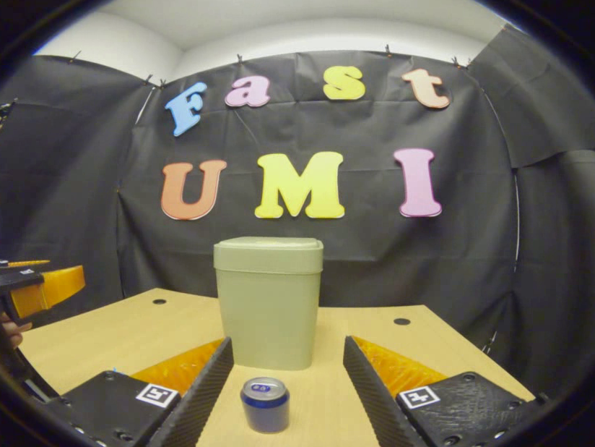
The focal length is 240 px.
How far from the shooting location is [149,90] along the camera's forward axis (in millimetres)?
991

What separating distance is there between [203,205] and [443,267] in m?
1.019

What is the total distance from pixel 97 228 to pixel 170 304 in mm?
564

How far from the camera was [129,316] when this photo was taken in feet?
1.831

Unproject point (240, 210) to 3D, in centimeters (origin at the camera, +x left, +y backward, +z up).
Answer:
(23.2, -91.9, 6.0)

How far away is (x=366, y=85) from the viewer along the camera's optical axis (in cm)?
85.0

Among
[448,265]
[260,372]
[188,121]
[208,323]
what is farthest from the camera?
[188,121]

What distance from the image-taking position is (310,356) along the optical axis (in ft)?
1.337

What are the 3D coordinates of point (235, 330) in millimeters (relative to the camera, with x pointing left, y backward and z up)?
(123, -396, -235)

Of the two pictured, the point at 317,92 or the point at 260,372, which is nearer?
the point at 260,372

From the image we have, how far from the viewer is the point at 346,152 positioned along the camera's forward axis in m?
0.877

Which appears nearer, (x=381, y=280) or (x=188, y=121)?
(x=381, y=280)

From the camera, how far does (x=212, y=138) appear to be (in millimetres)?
957

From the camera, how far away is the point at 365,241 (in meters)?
0.831

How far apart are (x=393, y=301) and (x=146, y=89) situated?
6.145 ft

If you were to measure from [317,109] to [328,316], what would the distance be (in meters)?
0.948

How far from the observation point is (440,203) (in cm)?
74.9

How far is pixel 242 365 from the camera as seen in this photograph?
405mm

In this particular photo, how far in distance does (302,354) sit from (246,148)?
89.5 centimetres

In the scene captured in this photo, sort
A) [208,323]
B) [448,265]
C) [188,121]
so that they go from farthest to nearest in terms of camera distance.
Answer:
[188,121], [448,265], [208,323]

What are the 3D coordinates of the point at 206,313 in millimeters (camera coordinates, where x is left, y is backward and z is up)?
(308, -683, -341)

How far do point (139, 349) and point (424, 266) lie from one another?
976 millimetres
